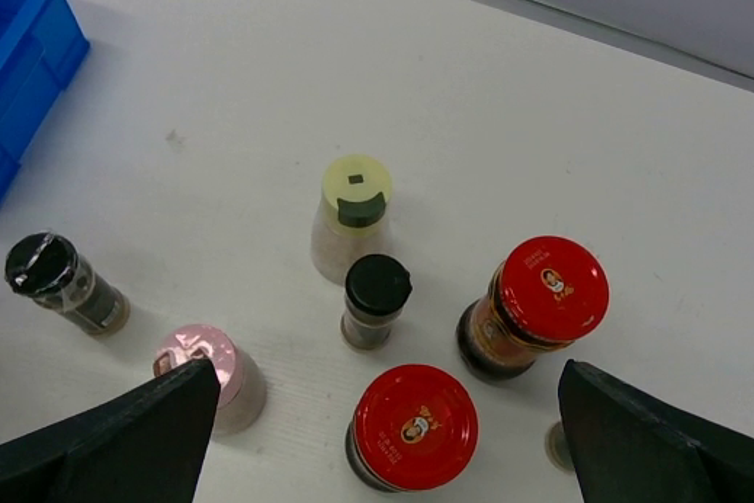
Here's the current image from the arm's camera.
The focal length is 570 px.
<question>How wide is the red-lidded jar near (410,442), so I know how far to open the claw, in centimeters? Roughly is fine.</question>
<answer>7 cm</answer>
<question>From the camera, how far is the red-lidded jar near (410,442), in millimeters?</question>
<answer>296 mm</answer>
